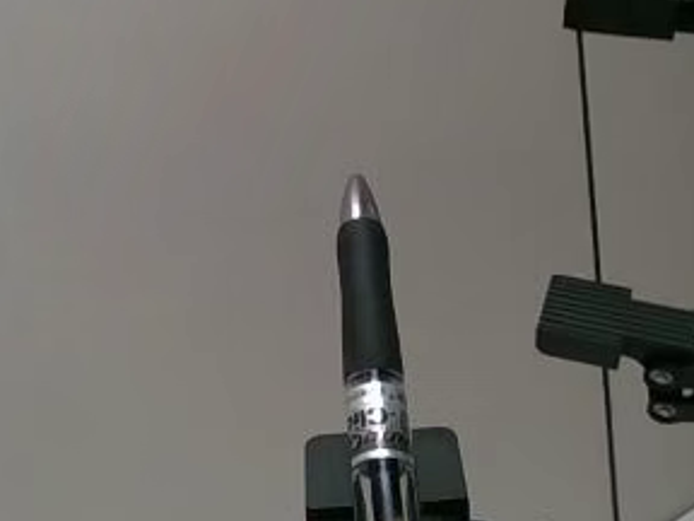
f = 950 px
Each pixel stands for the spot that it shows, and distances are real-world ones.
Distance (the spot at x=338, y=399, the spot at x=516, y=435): 12.1 cm
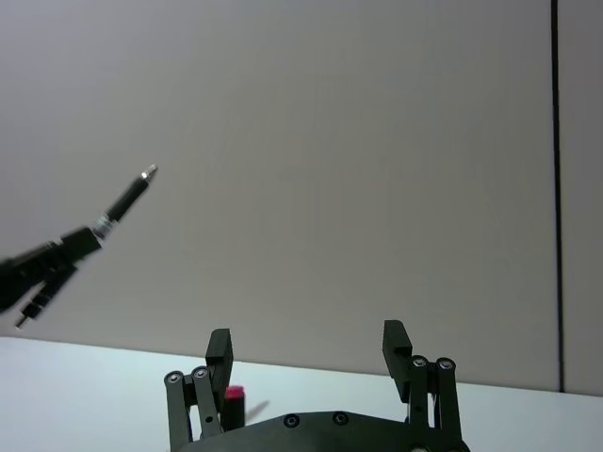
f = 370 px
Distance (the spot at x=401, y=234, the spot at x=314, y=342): 18.4 cm
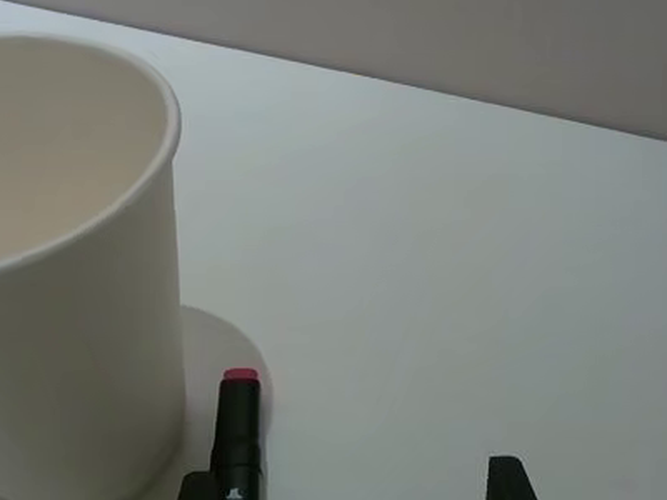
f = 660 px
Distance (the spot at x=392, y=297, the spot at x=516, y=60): 15.8 cm
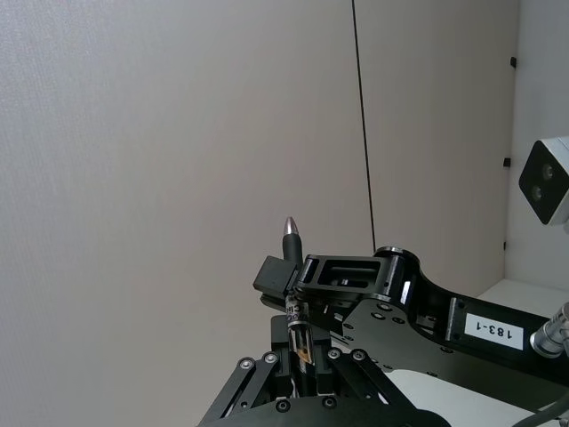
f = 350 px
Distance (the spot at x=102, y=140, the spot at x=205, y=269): 15.9 cm
